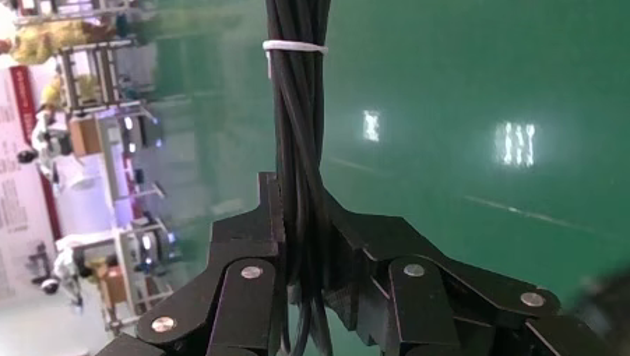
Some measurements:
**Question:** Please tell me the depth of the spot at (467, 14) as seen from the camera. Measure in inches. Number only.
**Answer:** 17

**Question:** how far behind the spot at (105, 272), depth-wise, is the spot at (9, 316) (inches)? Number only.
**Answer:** 34

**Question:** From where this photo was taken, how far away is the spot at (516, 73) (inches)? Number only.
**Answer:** 16

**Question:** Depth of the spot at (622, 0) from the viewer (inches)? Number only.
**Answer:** 13

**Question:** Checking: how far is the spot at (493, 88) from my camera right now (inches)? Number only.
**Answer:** 17

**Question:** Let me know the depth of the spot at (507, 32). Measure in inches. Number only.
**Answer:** 16

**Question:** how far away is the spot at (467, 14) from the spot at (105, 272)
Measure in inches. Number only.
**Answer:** 143

